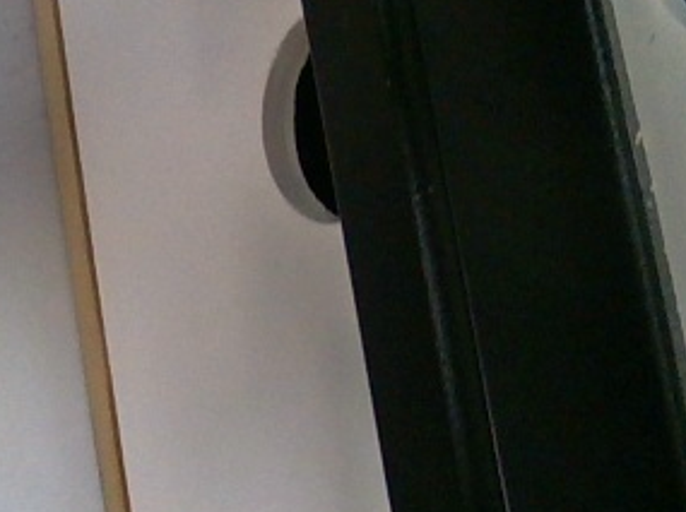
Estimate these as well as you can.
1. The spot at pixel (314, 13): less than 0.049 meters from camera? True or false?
False
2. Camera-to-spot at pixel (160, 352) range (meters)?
0.223
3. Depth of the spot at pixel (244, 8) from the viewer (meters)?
0.188
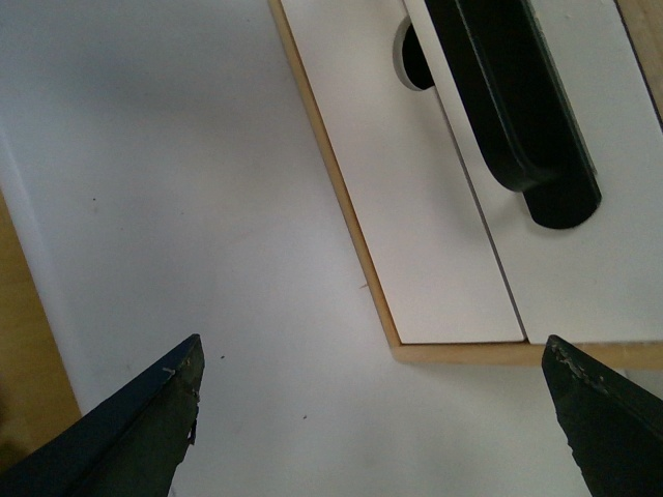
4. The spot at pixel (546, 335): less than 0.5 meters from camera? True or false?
True
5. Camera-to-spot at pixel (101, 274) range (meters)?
0.219
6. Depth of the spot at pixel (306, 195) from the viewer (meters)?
0.294
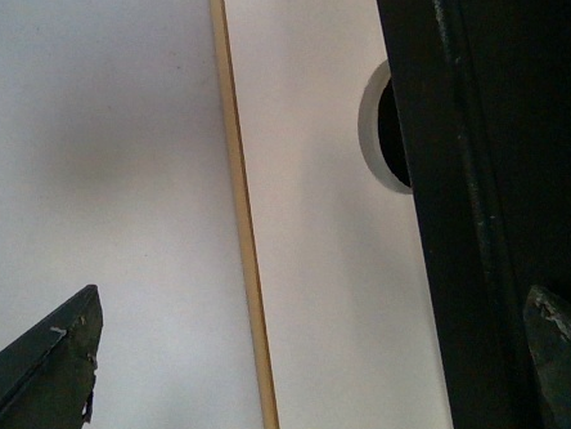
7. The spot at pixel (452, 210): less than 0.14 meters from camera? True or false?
True
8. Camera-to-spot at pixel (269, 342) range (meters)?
0.220
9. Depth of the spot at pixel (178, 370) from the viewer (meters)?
0.215
